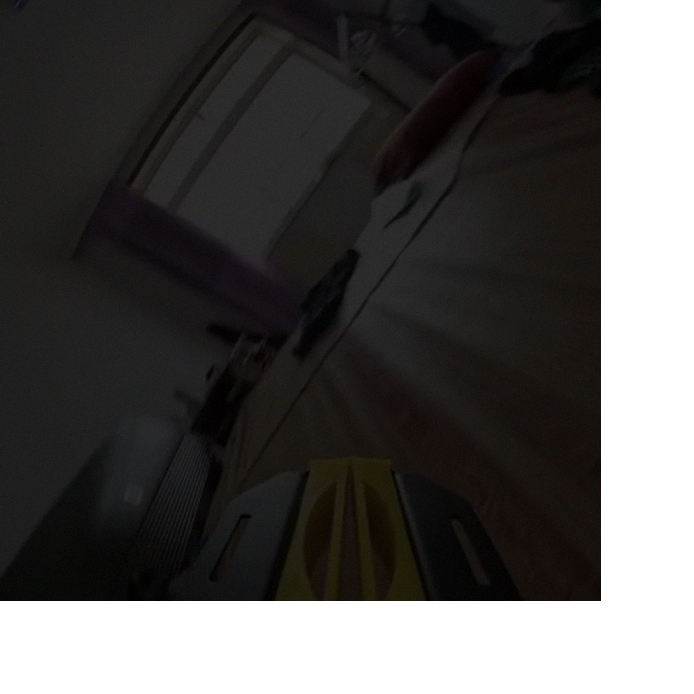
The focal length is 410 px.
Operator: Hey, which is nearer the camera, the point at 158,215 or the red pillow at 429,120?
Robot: red pillow at 429,120
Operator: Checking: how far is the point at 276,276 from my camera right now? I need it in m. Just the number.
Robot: 5.67
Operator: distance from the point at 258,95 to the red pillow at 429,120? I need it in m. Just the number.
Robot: 4.50
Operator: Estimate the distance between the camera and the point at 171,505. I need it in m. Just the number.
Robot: 2.06
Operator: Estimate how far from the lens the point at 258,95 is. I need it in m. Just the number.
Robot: 5.82
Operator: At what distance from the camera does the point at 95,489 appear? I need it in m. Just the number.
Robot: 1.97
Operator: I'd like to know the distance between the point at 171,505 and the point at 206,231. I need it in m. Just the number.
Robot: 4.17
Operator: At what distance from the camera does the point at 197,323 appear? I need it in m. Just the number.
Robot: 5.78
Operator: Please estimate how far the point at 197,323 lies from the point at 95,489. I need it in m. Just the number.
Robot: 3.87
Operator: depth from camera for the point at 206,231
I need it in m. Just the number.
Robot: 5.66
